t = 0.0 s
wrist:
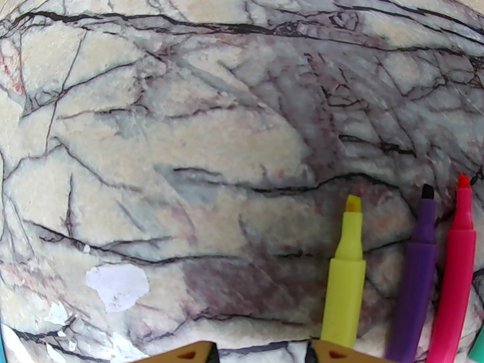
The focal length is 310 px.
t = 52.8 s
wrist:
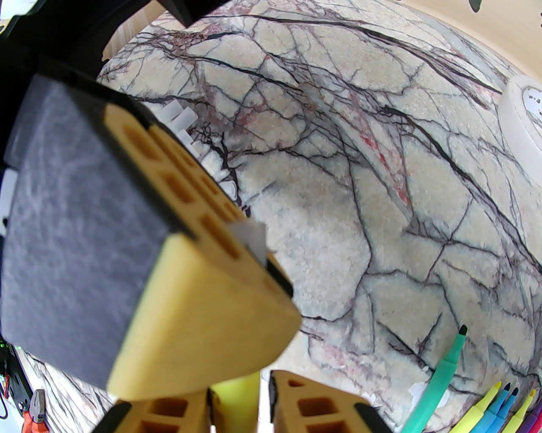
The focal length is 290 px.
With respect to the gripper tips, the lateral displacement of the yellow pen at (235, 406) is 0.5 centimetres to the left.
